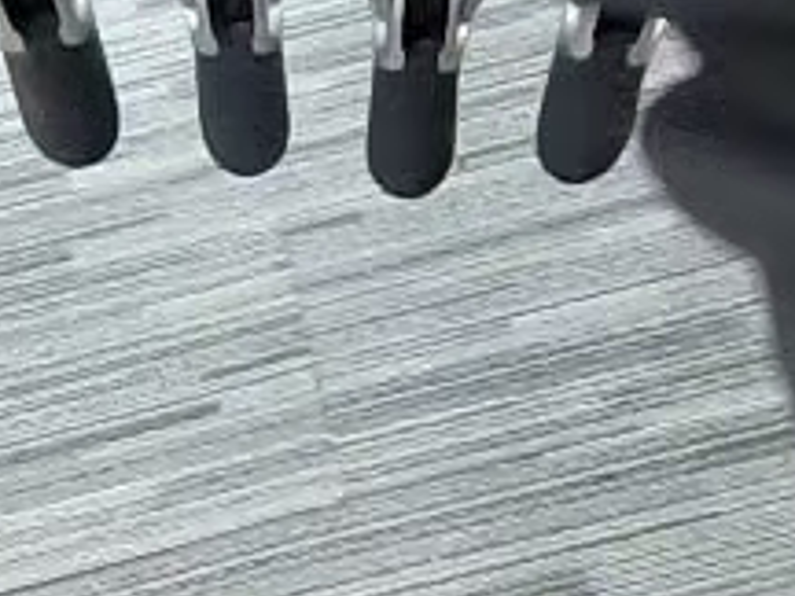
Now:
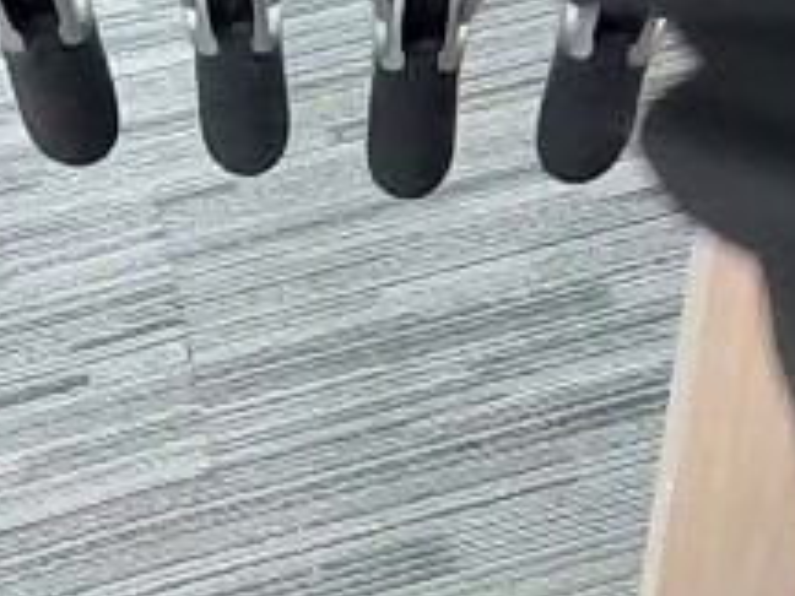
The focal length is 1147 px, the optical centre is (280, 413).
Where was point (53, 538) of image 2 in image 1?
[190, 564]
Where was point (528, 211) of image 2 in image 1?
[656, 240]
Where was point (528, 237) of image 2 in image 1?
[658, 266]
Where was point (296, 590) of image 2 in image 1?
out of view
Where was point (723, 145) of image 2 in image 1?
on the gripper
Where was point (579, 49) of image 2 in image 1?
on the gripper
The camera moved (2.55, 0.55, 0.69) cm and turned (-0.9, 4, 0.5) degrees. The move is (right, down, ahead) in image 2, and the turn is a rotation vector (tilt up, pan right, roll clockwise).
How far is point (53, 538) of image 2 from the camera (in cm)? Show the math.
In image 1: (190, 564)
Lens distortion: small
Corrected for the turn = (190, 564) rotated by (0.9, -4, -0.5) degrees = (110, 548)
Parallax in x = 110 - 53 = 57 px
Pixels from centre = 110 - 280 = -170 px
Depth = (focal length * move right - pixels from centre * move ahead) / parallax = (1147 * 2.55 - (-170) * 0.69) / 57 = (2924.85 - (-117.3)) / 57 = 3042.15 / 57 = 53.4 cm
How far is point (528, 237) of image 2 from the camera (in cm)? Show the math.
In image 1: (658, 266)
Lens distortion: small
Corrected for the turn = (658, 266) rotated by (0.9, -4, -0.5) degrees = (570, 248)
Parallax in x = 570 - 528 = 42 px
Pixels from centre = 570 - 280 = 290 px
Depth = (focal length * move right - pixels from centre * move ahead) / parallax = (1147 * 2.55 - 290 * 0.69) / 42 = (2924.85 - 200.1) / 42 = 2724.75 / 42 = 64.9 cm
